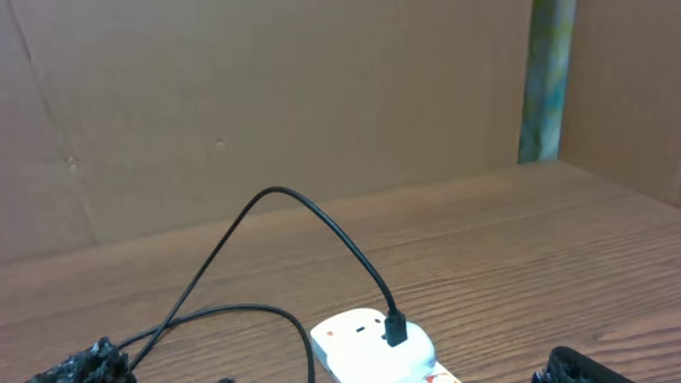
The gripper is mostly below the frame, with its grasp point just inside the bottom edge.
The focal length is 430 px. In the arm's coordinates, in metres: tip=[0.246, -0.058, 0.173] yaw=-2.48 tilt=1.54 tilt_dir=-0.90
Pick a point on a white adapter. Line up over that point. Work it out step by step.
White adapter: at (377, 370)
Where the gripper would land: below the picture
Error right in the picture ≈ 0.008 m
Error up in the picture ≈ 0.124 m
Picture right, in the arm's axes = (cos(yaw), sin(yaw)) = (cos(-2.48), sin(-2.48)) = (-0.789, -0.614)
Picture up, in the arm's axes = (-sin(yaw), cos(yaw)) = (0.614, -0.789)
Move = error right × picture right + error up × picture up = 0.008 × (-0.789, -0.614) + 0.124 × (0.614, -0.789) = (0.070, -0.103) m
New position = tip + move = (0.246, -0.058) + (0.070, -0.103) = (0.316, -0.161) m
Length of the move = √(0.070² + (-0.103)²) = 0.125 m
Lined up to begin with (within 0.02 m)? 0.125 ≥ 0.02, so no
